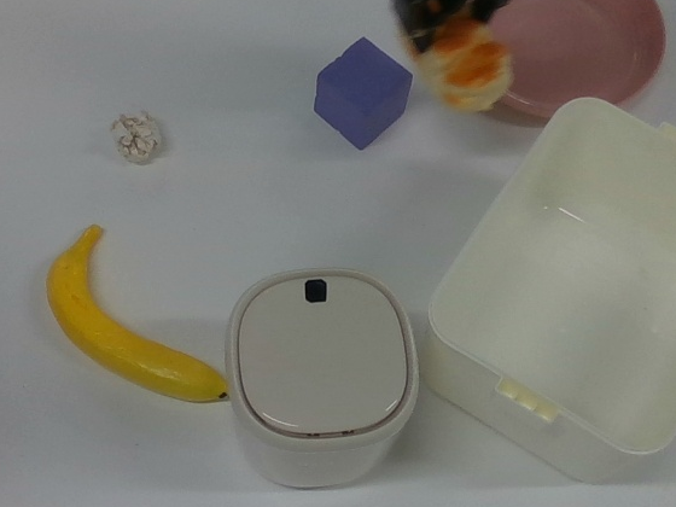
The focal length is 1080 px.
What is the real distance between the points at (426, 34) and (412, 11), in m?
0.056
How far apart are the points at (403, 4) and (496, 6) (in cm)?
10.2
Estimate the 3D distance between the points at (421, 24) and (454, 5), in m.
0.034
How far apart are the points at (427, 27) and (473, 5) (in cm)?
6.8
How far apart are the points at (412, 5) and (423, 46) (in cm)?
8.0
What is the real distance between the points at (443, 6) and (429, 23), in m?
0.022
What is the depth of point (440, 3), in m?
0.793
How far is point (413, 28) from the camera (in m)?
0.803
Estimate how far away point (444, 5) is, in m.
0.791
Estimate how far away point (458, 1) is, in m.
0.785
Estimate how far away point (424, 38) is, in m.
0.833
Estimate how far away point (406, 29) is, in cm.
80.1
